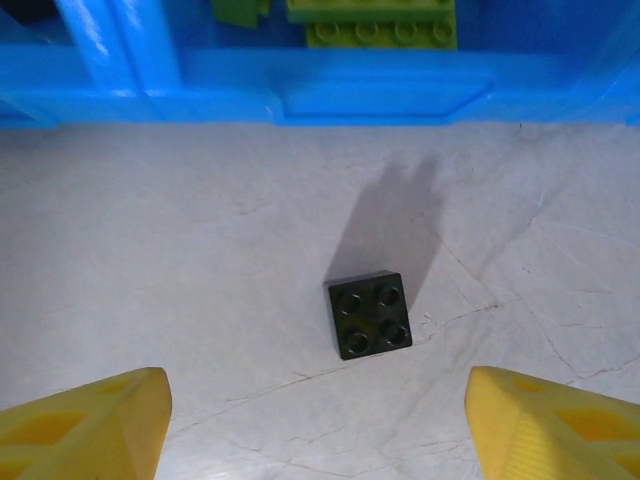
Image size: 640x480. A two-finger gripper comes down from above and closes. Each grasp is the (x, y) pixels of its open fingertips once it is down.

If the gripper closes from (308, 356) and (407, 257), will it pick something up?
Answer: Yes

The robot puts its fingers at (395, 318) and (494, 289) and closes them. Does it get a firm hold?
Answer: No

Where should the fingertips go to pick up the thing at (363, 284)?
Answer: [[304, 323], [420, 299]]

